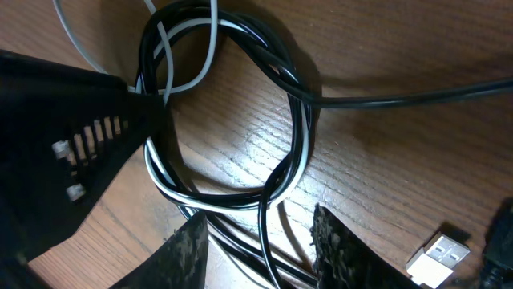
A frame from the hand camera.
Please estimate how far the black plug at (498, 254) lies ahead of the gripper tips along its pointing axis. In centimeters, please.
0.9 cm.
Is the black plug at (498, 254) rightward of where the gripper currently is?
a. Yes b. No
a. Yes
